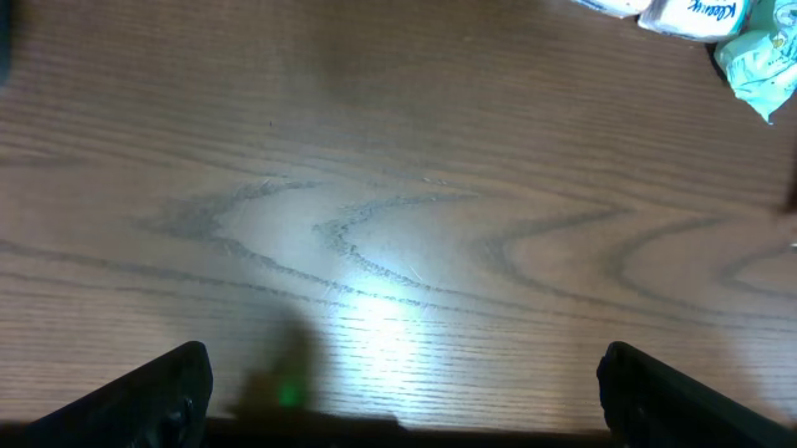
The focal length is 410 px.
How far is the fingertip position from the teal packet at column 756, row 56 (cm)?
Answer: Roughly 29.9 centimetres
